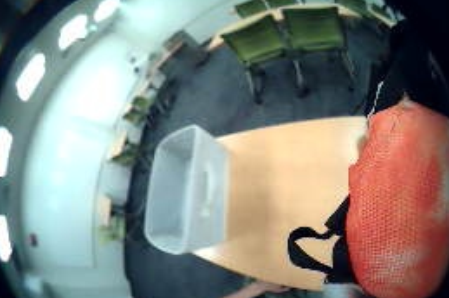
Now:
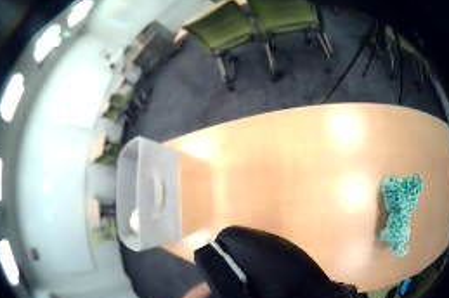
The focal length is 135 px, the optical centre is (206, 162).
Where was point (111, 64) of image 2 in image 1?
[136, 68]
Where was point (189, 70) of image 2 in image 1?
[215, 81]
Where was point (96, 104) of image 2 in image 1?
[118, 104]
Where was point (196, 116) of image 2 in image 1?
[222, 126]
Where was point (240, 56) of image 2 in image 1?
[267, 71]
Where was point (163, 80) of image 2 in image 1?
[188, 89]
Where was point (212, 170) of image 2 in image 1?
[266, 168]
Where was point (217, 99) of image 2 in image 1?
[244, 110]
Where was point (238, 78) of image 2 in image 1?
[265, 92]
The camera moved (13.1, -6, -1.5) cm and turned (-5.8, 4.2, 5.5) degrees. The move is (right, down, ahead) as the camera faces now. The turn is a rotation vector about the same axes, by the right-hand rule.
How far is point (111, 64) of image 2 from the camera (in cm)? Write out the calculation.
Match in image 1: (136, 68)
Lens distortion: too large to triangulate
Depth by eye ~ 228.7 cm
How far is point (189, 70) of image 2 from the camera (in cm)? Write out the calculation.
Match in image 1: (215, 81)
Lens distortion: too large to triangulate
Depth by eye ~ 173.4 cm
